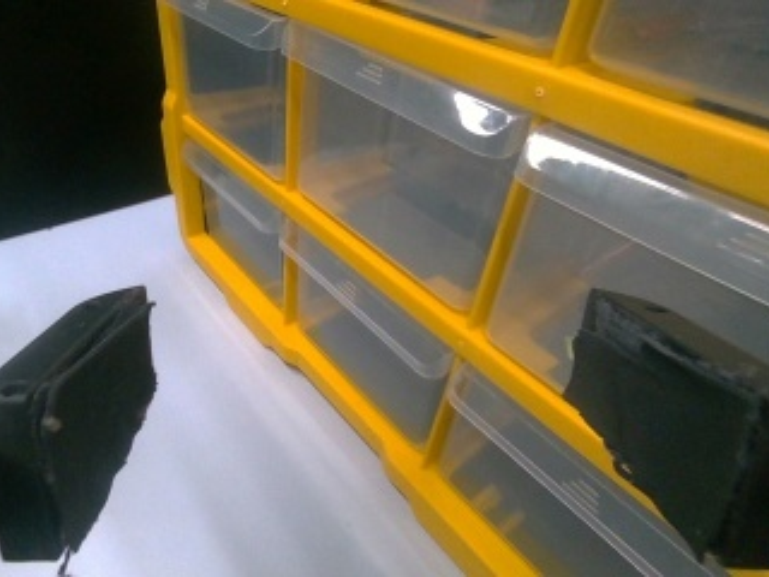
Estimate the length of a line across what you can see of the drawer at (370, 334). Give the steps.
Real span ~ 11.0 cm
Opposite edges: (282, 246), (438, 403)
Apparent span = sqrt((438 - 282)**2 + (403 - 246)**2) = 221 px
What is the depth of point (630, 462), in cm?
8.2
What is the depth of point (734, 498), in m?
0.065
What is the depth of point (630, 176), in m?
0.125
